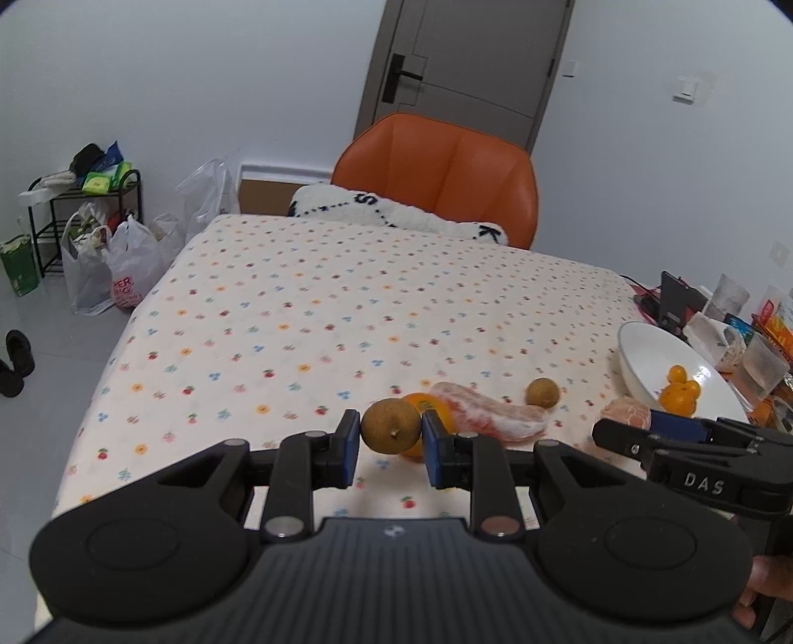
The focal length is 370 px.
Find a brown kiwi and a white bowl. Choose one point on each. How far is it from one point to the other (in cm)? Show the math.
Brown kiwi: pixel (392, 421), depth ~ 14.4 cm
White bowl: pixel (648, 349), depth ~ 35.8 cm
Difference in the image plane ~ 29.9 cm
Depth difference = 35.8 - 14.4 = 21.4 cm
Straight-line distance = sqrt(difference in the image plane**2 + depth difference**2) = sqrt(29.9**2 + 21.4**2) = 36.8 cm
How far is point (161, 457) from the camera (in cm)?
16.6
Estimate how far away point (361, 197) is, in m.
0.748
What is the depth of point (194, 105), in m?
1.214
